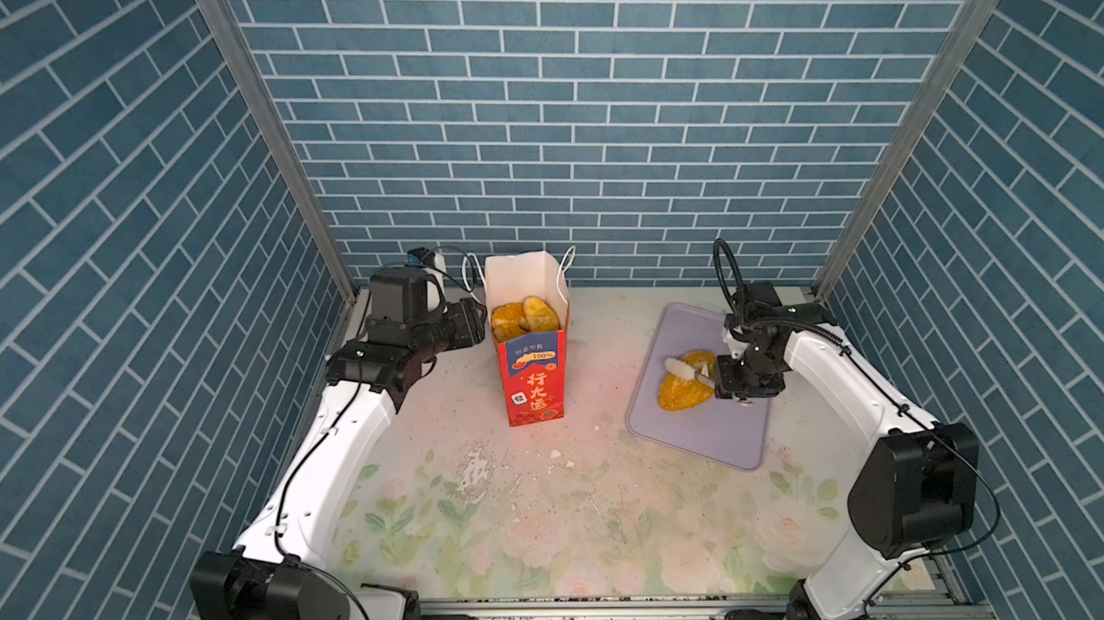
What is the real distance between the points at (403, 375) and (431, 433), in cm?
48.6
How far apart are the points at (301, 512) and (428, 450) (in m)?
0.544
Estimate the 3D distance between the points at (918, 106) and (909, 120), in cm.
2.8
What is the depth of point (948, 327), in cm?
86.2
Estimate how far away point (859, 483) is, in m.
0.514
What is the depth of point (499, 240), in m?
1.176
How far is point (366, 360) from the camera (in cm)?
53.8
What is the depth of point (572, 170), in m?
1.033
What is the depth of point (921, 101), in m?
0.903
